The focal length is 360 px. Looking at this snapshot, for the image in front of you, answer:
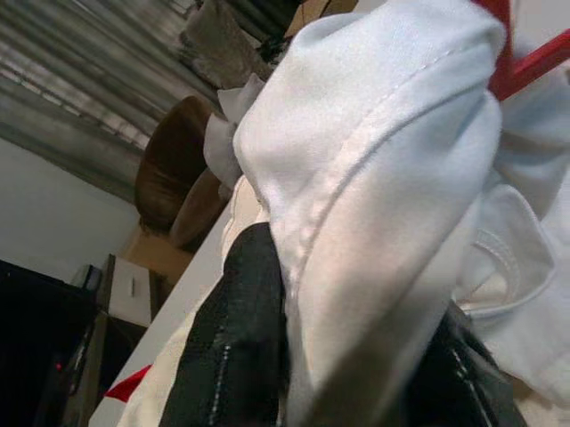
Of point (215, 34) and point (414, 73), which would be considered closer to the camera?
point (414, 73)

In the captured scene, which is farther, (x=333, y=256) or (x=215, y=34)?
(x=215, y=34)

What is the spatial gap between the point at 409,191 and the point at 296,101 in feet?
0.112

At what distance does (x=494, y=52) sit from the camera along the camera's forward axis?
0.223 feet

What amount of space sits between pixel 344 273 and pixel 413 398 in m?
0.025

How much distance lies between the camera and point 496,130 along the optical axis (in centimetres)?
6.4

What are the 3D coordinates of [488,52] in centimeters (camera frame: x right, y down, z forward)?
(3.7, -3.0, 6.6)

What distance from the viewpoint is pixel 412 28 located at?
2.56 inches

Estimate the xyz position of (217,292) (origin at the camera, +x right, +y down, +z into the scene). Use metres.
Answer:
(-0.013, 0.015, 0.069)

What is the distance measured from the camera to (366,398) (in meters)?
0.060

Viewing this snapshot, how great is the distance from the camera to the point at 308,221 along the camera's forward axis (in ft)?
0.212

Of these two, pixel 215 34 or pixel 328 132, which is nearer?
pixel 328 132

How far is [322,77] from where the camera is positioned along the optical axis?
0.072m

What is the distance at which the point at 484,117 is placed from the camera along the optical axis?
6.3cm

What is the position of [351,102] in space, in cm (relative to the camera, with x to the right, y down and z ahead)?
(1.2, -2.0, 6.5)

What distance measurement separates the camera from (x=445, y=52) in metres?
0.061

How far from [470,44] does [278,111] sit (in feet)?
0.132

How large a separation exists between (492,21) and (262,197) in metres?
0.059

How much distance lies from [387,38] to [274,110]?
0.030 metres

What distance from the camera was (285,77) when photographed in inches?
3.26

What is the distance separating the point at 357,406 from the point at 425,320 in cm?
1.9
